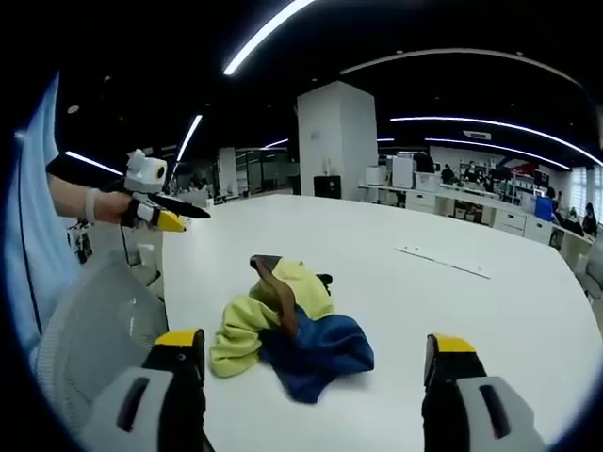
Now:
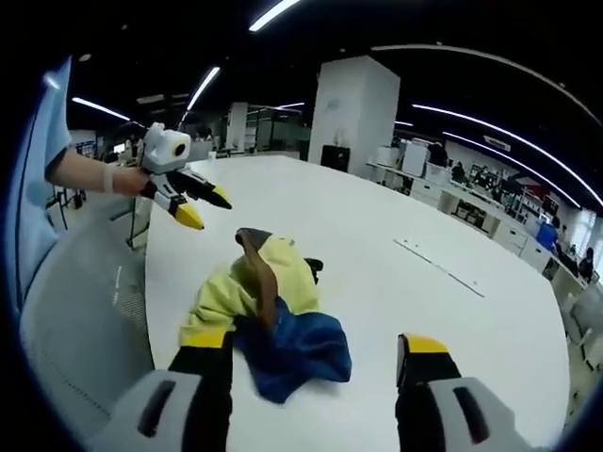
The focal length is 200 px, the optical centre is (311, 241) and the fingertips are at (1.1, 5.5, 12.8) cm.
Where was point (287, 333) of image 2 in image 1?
[309, 335]
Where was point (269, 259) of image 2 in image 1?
[283, 277]
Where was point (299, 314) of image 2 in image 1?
[317, 319]
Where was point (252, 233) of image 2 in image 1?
[264, 258]
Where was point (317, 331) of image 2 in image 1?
[336, 328]
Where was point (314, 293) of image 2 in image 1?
[328, 301]
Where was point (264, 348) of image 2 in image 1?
[289, 354]
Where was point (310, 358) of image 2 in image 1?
[335, 354]
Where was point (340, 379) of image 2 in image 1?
[365, 368]
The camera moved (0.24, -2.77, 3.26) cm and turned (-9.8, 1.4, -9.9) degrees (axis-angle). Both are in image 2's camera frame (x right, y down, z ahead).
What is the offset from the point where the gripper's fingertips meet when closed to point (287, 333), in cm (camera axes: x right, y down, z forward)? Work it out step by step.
Match in image 1: (309, 335)
Lens distortion: small
Without the rotation = (309, 335) rotated by (9.8, -1.4, 9.9) degrees = (292, 294)
Disparity in y = 294 - 333 = -39 px
Pixels from centre = 294 - 241 = 53 px
Depth = (focal length · move down - pixels from centre · move ahead) / disparity = (200 · (-2.77) - 53 · 3.26) / (-39) = (-554 - 172.78) / (-39) = -726.78 / (-39) = 18.6 cm
Right of the camera ≈ -2.4 cm
Down from the camera ≈ 9.4 cm
Offset = (right, down, depth) - fingertips = (-2.4, 9.4, 18.6) - (1.1, 5.5, 12.8) = (-3.5, 3.9, 5.8) cm
Would the fingertips close on that exact spot? no
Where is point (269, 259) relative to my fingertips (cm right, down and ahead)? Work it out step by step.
Match in image 1: (283, 277)
Lens distortion: small
Without the rotation = (283, 277) rotated by (9.8, -1.4, 9.9) degrees = (276, 237)
Disparity in y = 237 - 259 = -22 px
Pixels from centre = 237 - 241 = -4 px
Depth = (focal length · move down - pixels from centre · move ahead) / disparity = (200 · (-2.77) - (-4) · 3.26) / (-22) = (-554 - (-13.04)) / (-22) = -540.96 / (-22) = 24.6 cm
Right of the camera = (x - centre x) · depth / focal length = (269 - 311) · 24.6 / 200 = -5.2 cm
Down from the camera = (y - centre y) · depth / focal length = (259 - 241) · 24.6 / 200 = 2.2 cm
Offset = (right, down, depth) - fingertips = (-5.2, 2.2, 24.6) - (1.1, 5.5, 12.8) = (-6.3, -3.3, 11.8) cm
Would the fingertips close on that exact spot? no
